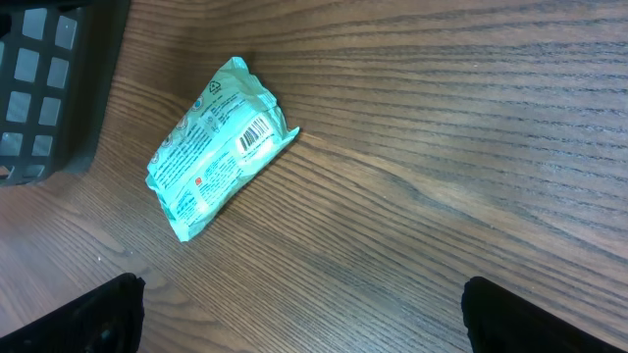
> which way to nudge the arm for the green packet, left or right
left
> Q: lateral offset of the barcode label from the end effector's fingertips. Measure in cm.
left: 3.6 centimeters
> Please estimate how far the green packet lies ahead of the gripper tips along its pointing axis. Measure in cm.
14.4 centimeters
> Suppose you drive the end effector forward by 30 centimeters. Would you still come up short of the barcode label?
no
> Vertically, in the gripper's view, how far is the green packet from the jaws' center line? Measure in cm.
up: 0.3 centimeters
